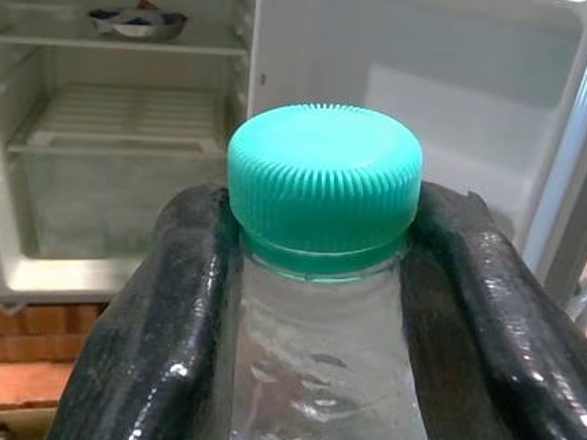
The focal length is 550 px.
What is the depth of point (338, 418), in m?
0.10
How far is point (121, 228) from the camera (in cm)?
100.2
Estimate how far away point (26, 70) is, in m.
0.97
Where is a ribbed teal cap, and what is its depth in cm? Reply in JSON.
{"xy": [325, 178], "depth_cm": 7.3}
